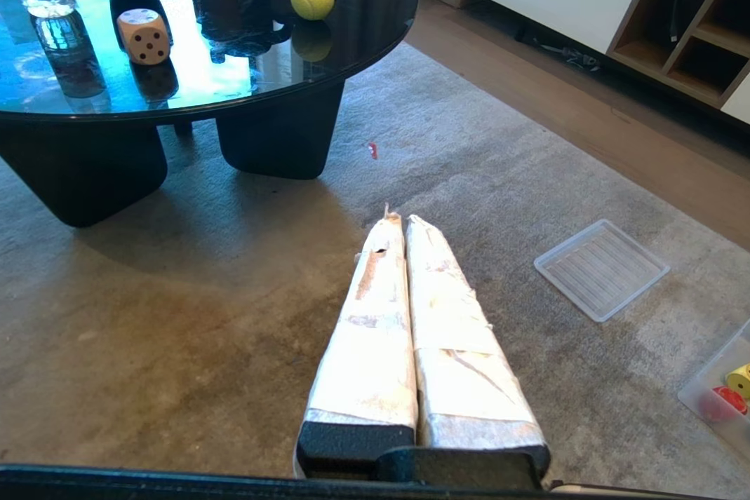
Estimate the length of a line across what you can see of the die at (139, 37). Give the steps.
True span ~ 5.1 cm
Edges: (124, 42), (166, 30)
Span in pixels = sqrt((166 - 124)**2 + (42 - 30)**2) = 44 px
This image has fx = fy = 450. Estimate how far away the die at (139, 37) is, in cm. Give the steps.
Depth = focal length * true span / span in pixels = 450 * 5.1 / 44 = 52.2 cm
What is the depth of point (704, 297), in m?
0.97
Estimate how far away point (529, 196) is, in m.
1.14
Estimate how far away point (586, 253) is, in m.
1.02
